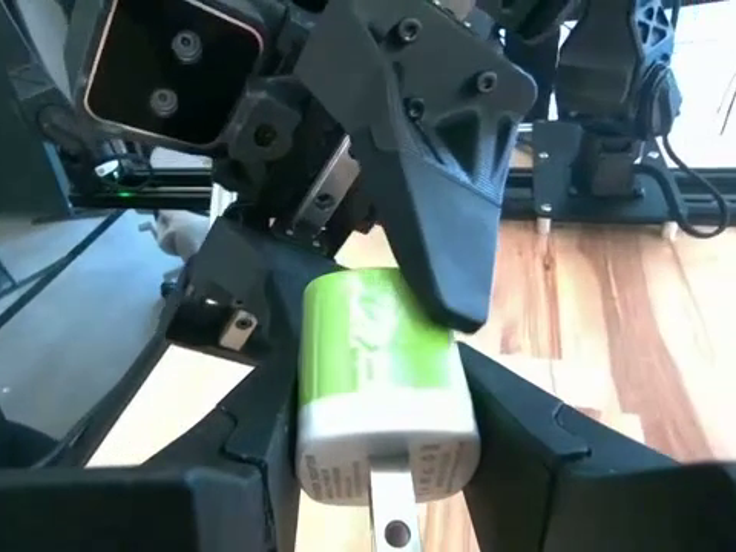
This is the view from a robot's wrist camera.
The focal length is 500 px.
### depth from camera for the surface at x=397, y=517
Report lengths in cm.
I'd estimate 7.2 cm.

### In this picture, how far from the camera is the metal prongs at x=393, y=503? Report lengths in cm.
I'd estimate 7.4 cm.

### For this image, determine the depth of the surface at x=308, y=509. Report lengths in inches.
I'd estimate 11.0 in.

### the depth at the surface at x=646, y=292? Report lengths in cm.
Estimated at 38.2 cm.

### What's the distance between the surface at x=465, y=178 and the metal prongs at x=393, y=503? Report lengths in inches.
Best guess: 2.6 in.

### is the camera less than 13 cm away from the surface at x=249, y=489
yes

